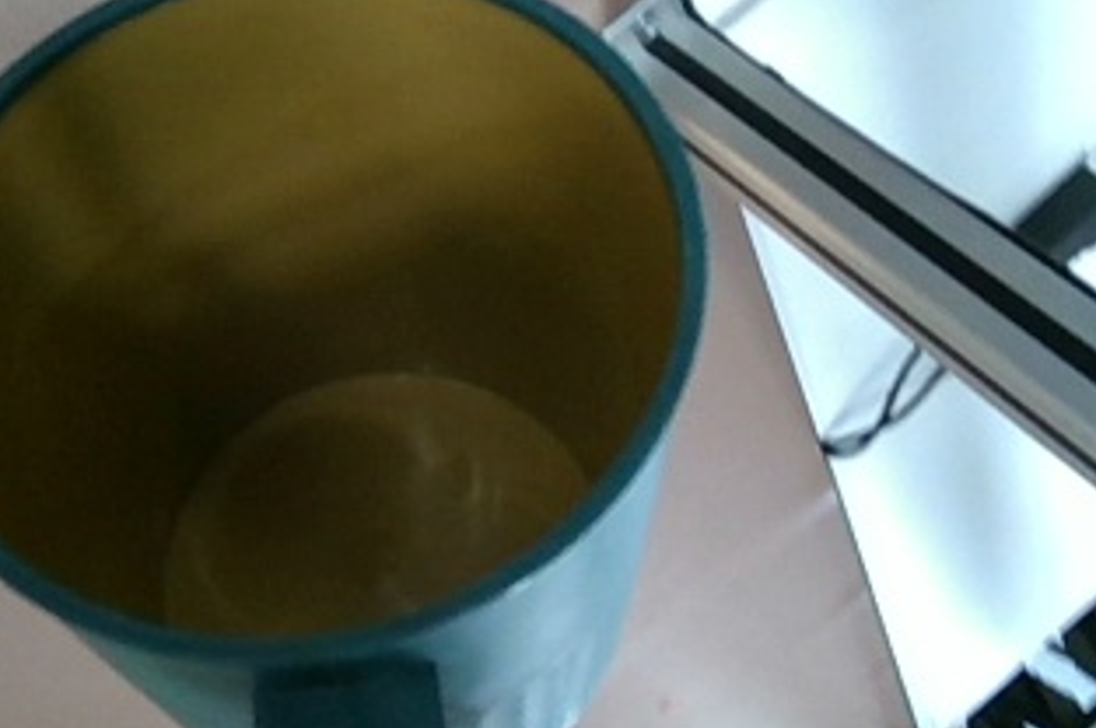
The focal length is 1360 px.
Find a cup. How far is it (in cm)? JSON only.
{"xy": [288, 309], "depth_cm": 19.3}
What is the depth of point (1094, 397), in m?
0.44
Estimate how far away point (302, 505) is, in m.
0.20
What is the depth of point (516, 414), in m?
0.21
